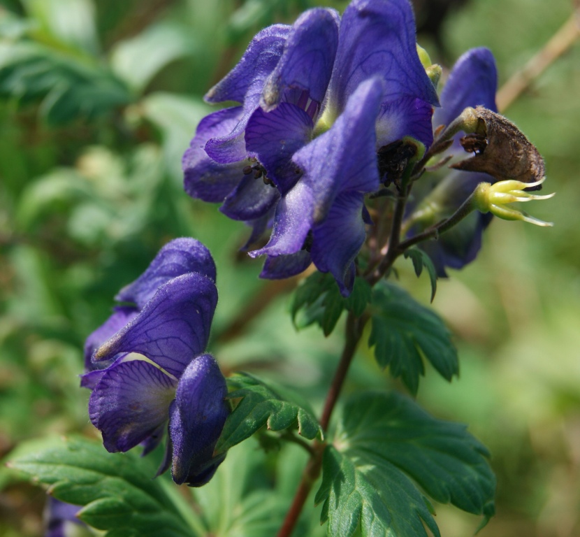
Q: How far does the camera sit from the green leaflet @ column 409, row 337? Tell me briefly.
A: About 7.4in from the camera.
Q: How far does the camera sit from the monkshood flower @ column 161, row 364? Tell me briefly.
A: About 6.5in from the camera.
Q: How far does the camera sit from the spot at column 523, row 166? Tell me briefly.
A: About 6.6in from the camera.
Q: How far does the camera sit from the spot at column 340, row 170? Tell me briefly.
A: About 5.9in from the camera.
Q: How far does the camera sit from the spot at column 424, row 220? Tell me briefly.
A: About 7.6in from the camera.
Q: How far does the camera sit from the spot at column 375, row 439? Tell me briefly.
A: About 7.5in from the camera.
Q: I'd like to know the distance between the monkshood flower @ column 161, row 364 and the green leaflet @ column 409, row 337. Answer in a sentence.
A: They're about 1.9in apart.
